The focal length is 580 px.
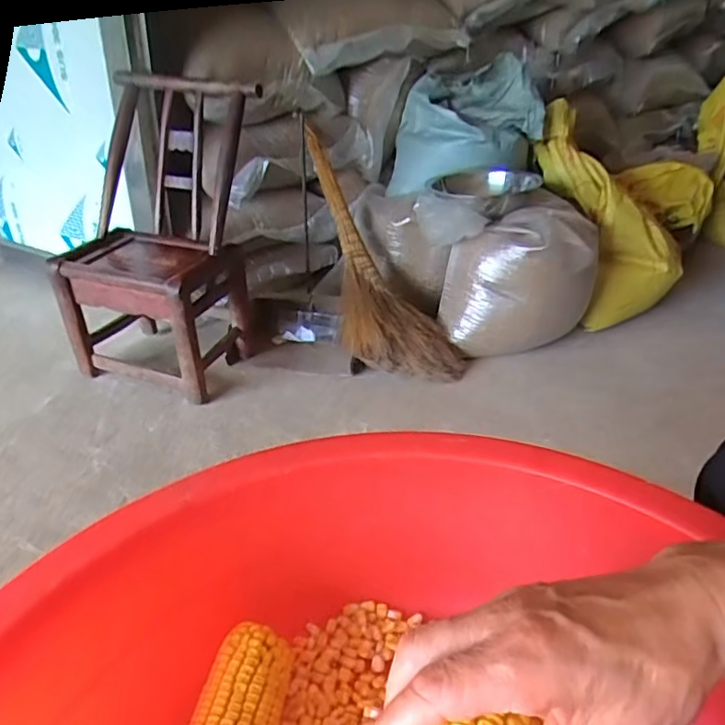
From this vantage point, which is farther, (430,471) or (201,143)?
(201,143)

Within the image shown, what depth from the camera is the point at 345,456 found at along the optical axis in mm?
424

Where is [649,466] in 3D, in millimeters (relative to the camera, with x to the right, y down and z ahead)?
(633, 230, 1284)

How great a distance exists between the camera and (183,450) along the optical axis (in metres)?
1.162

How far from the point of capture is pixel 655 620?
23.8 cm

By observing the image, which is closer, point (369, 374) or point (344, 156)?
point (369, 374)

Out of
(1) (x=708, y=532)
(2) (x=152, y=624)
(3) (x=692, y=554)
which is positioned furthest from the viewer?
(2) (x=152, y=624)

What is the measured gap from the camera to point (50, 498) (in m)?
1.032

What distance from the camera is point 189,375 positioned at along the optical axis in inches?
49.30

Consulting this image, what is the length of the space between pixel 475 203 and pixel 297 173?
50.1 centimetres

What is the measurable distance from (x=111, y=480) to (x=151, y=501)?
30.42 inches

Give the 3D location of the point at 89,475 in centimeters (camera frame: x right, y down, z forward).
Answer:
(-50.9, 21.0, 108.7)

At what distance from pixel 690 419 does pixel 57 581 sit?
135.3 cm

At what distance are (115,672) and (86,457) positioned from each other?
0.836 metres

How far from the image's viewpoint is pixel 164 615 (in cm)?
40.0

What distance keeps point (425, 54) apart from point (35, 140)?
3.535 feet

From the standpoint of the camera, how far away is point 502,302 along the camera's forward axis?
138.9 centimetres

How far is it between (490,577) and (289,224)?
1385 mm

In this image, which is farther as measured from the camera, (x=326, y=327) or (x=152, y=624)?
(x=326, y=327)

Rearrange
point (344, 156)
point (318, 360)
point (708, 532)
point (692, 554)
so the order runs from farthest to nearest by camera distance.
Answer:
point (344, 156)
point (318, 360)
point (708, 532)
point (692, 554)

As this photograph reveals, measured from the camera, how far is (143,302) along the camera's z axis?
1.207 m

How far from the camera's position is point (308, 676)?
16.44 inches

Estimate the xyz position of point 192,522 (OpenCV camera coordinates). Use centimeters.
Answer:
(-11.5, 10.9, 39.6)
